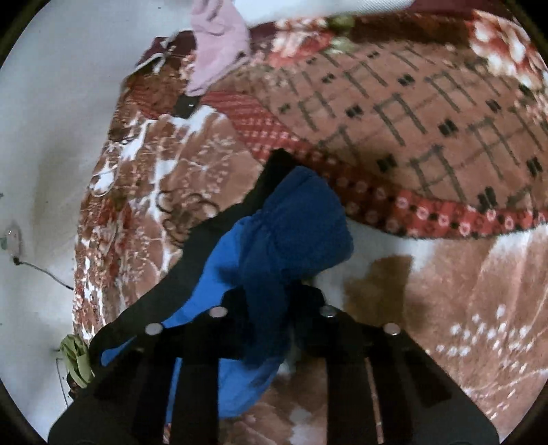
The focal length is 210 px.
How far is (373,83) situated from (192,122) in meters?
0.317

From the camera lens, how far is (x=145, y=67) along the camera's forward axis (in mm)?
407

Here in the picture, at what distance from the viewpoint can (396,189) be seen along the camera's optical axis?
0.118 metres

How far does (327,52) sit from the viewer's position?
186 millimetres

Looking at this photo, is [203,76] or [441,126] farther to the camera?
[203,76]

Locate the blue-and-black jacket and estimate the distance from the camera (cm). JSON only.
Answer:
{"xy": [274, 240], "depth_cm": 11.5}

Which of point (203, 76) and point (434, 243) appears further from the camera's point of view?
point (203, 76)

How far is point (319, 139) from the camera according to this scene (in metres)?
0.175

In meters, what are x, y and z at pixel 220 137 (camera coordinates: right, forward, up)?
(-0.077, 0.281, 0.123)

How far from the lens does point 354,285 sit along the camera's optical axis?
0.116m

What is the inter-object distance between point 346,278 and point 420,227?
5.6 cm

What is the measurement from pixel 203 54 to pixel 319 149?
41.1 cm

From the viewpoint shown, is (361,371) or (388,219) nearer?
(361,371)

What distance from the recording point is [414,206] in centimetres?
10.9

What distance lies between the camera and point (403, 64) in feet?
0.411

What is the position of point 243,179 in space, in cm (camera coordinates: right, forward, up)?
(-3.4, 23.2, 4.8)

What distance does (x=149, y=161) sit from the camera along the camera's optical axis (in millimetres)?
392

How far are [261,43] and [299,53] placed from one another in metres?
0.104
